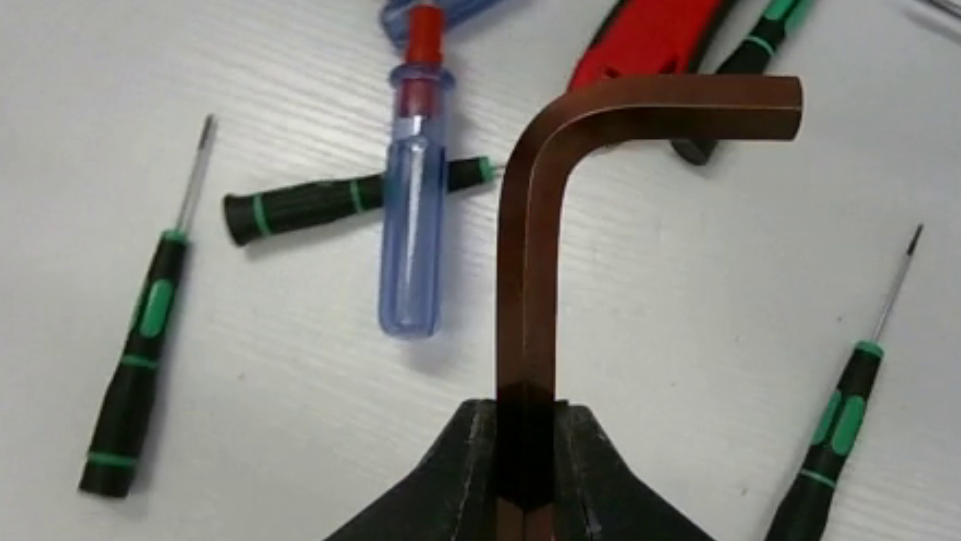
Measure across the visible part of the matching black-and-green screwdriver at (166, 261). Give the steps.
True size ≈ 14.5 cm
Edges: (102, 497), (207, 116)
Apparent size = √((207 − 102)² + (497 − 116)²) = 395 px
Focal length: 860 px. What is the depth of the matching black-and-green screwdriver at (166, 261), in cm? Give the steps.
Distance = focal length × true size / apparent size = 860 × 14.5 / 395 = 31.6 cm
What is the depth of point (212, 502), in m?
0.302
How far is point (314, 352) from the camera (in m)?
0.310
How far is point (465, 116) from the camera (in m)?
0.323
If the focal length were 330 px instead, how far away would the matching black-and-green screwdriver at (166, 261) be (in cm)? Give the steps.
Distance = focal length × true size / apparent size = 330 × 14.5 / 395 = 12.1 cm
